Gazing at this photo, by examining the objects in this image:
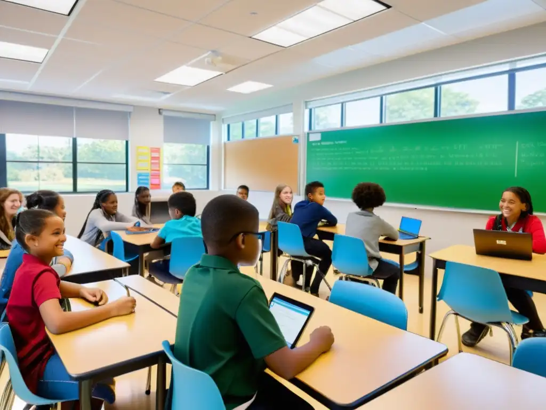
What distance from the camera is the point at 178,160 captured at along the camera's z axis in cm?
848

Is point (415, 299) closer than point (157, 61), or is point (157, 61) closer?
point (415, 299)

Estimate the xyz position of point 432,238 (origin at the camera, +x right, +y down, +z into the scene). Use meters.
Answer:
(2.01, 0.42, 4.72)

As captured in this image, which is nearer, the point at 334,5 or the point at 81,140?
the point at 334,5

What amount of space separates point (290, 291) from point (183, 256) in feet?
4.72

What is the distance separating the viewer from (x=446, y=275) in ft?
7.72

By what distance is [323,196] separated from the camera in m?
4.16

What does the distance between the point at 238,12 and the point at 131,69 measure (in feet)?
8.06

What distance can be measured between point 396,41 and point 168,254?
3.42 metres

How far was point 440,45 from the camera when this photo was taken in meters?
4.41

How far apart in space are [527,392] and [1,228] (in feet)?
11.6

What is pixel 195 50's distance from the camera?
4285 millimetres

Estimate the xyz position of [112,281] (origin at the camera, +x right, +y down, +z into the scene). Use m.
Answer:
(-0.89, 0.42, 2.08)

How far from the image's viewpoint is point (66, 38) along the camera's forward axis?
3.86 m

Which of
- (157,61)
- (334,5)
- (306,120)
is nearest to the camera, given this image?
(334,5)

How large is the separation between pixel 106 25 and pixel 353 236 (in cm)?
300

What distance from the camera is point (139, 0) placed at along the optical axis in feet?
9.84

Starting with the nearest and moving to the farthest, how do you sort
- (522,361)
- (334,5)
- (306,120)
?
(522,361) → (334,5) → (306,120)

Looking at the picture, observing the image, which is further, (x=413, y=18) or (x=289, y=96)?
(x=289, y=96)

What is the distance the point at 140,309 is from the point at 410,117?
437 centimetres

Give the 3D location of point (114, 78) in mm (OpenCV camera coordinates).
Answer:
(-2344, -1863, 5551)

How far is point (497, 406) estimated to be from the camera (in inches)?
38.6

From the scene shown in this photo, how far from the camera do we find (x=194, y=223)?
3.28 m
